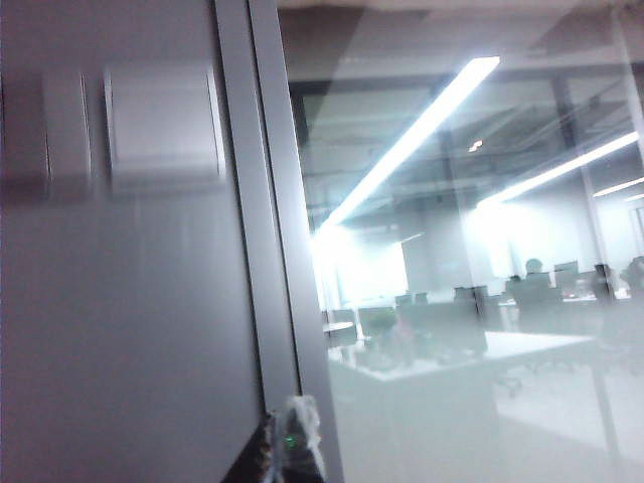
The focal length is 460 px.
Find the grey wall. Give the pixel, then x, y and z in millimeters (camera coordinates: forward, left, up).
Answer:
[122, 333], at (338, 151, -69)

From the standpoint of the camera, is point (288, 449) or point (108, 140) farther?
point (108, 140)

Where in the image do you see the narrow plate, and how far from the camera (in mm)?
(65,132), 344 mm

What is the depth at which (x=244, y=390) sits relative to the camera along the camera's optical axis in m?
0.35

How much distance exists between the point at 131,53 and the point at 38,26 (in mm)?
71

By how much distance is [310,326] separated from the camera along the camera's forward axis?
1.187 feet

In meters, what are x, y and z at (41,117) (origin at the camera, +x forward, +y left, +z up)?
(0.343, 0.214, 0.092)

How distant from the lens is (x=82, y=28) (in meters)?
0.37

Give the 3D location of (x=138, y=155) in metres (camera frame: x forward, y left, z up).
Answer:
(0.360, 0.149, 0.066)

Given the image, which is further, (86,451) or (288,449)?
(86,451)

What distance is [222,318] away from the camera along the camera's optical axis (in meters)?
0.35

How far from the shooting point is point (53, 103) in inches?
13.67

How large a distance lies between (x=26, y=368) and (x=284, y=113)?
0.28m

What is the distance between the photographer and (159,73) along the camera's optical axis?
1.245 feet

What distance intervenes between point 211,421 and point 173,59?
11.59 inches

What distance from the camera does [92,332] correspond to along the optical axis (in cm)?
33.4

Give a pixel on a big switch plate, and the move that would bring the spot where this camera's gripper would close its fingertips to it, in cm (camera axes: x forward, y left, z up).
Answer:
[163, 125], offset (27.2, 12.2, 12.9)

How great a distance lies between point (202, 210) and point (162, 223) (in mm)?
32

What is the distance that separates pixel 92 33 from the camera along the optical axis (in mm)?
374
